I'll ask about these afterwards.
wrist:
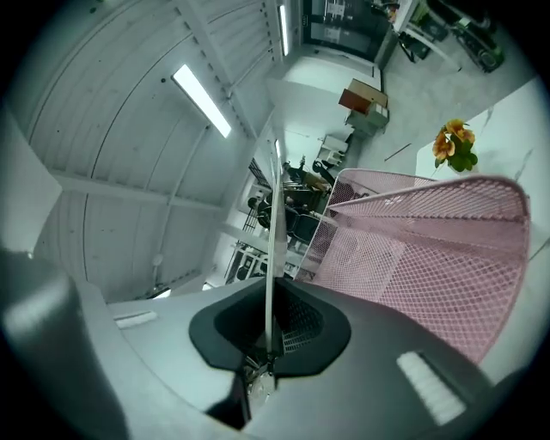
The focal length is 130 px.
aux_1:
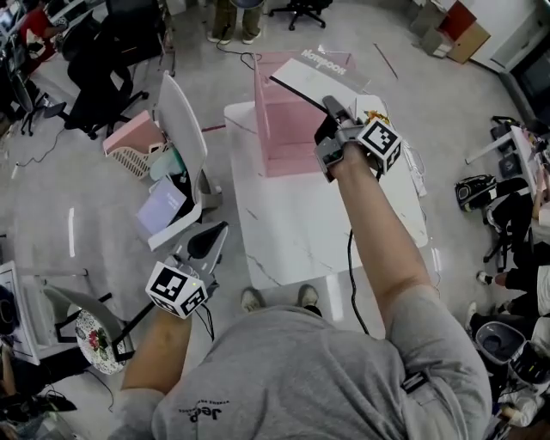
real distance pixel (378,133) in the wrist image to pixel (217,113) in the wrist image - 3.15 metres.
